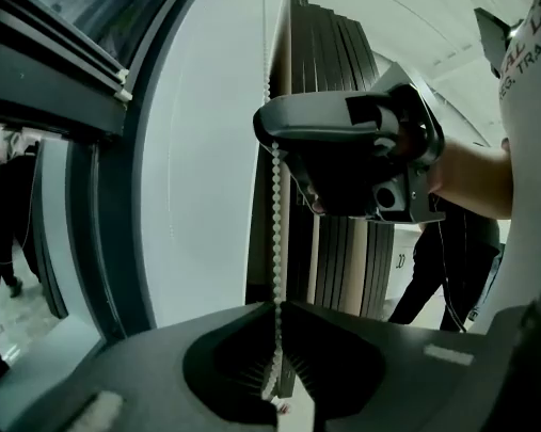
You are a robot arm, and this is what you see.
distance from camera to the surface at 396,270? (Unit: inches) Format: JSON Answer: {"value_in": 44.6}
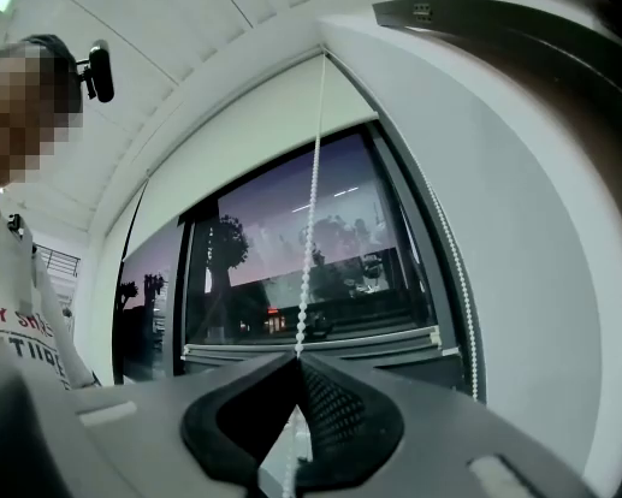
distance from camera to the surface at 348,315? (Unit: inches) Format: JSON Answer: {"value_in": 15.6}
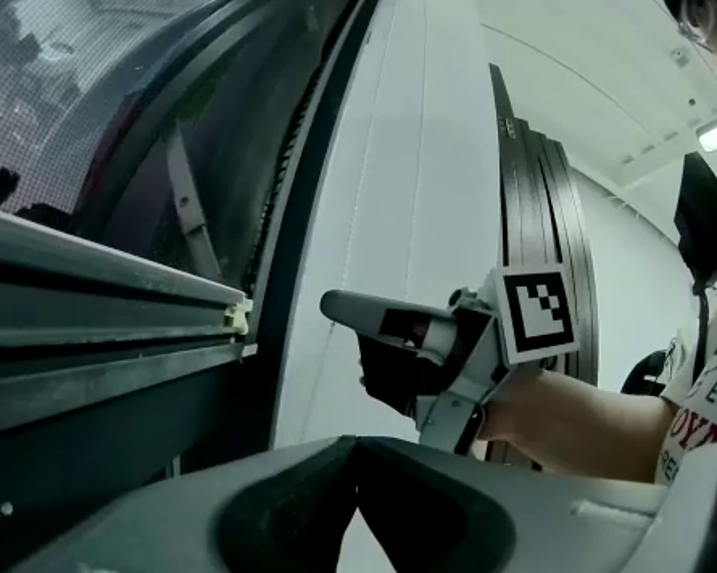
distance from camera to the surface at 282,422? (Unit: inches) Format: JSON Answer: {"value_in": 10.1}
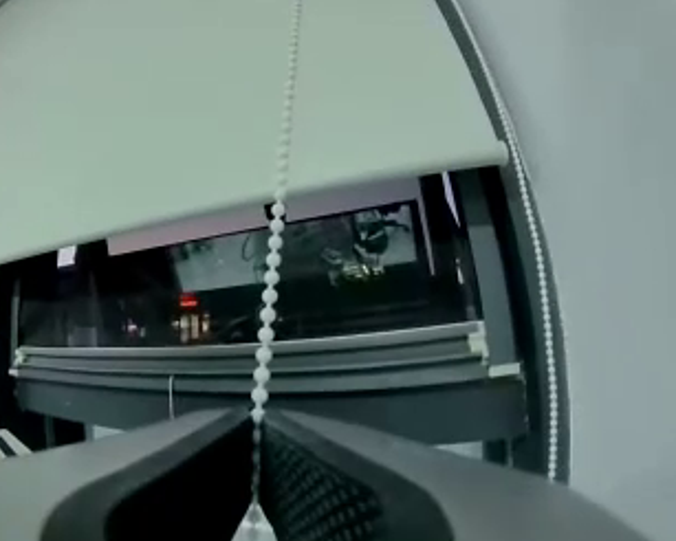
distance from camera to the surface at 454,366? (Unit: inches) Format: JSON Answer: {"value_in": 13.9}
